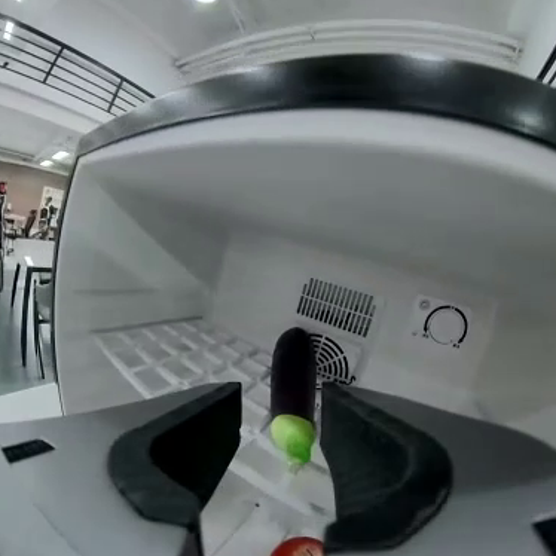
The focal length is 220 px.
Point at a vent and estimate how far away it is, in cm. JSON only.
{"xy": [348, 309], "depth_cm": 24.3}
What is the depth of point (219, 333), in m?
0.291
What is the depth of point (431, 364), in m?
0.200
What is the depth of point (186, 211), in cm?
24.2
